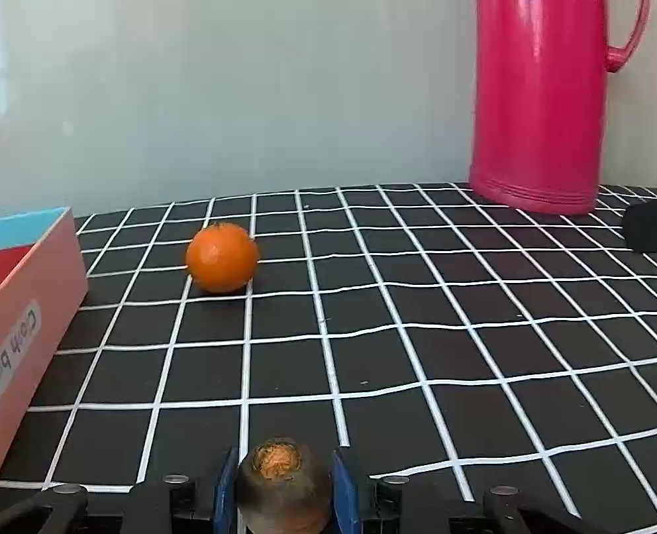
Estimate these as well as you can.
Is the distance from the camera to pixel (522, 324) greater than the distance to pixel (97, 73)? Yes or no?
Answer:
no
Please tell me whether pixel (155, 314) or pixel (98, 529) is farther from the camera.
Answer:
pixel (155, 314)
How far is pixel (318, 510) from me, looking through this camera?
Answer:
~12.5 cm
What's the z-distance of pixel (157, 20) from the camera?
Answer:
~42.0 cm
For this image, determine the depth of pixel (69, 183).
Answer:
~46.7 cm
